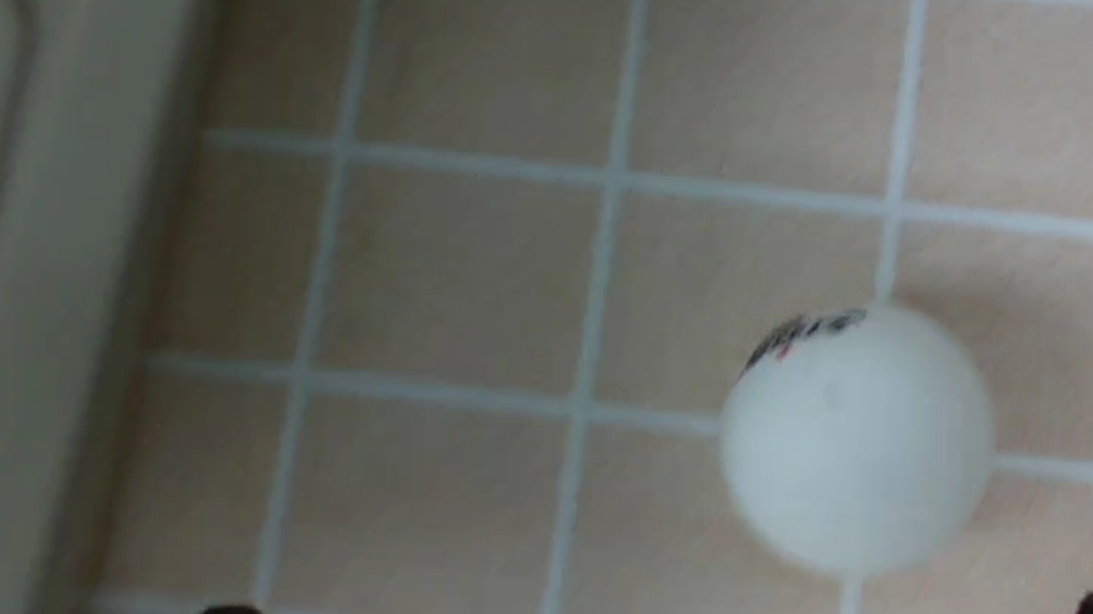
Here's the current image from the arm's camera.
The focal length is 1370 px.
need width of the ball
Report lengths in inches. Leave out the unit. 1.5
Need depth of the ball from the camera. Report lengths in inches. Leave out the unit. 7.3
